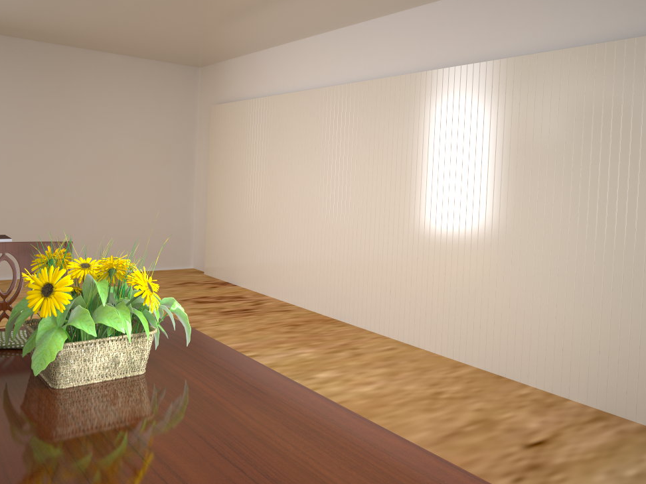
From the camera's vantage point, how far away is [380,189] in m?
4.45

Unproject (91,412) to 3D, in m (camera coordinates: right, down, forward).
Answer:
(-0.37, 0.27, 0.96)

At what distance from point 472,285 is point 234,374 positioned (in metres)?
2.88

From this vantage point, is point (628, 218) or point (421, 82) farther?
point (421, 82)

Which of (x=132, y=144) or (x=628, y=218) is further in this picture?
(x=132, y=144)

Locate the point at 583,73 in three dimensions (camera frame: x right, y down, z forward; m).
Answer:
(1.43, -0.92, 3.15)

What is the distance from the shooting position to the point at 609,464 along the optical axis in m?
2.58

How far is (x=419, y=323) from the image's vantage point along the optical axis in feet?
13.8

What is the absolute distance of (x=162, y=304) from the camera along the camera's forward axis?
1.20 metres

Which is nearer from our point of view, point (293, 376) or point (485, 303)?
point (293, 376)

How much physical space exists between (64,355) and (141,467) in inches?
13.3

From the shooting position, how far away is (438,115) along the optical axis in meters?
3.97

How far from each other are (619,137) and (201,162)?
5002mm

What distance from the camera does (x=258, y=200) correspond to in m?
5.86

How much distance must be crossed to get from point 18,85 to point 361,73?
11.8ft

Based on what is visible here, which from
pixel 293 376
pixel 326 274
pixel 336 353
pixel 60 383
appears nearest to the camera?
pixel 60 383

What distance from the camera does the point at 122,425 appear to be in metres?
0.92

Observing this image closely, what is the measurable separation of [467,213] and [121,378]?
3.04 metres

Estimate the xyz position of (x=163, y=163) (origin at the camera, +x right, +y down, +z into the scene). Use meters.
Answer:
(-1.88, -0.93, 6.86)

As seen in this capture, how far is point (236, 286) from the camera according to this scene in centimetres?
619

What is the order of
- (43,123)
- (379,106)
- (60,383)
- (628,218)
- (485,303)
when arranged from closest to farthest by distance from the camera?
(60,383) → (628,218) → (485,303) → (379,106) → (43,123)

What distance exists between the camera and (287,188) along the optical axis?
17.9ft

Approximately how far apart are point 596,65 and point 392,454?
9.52ft
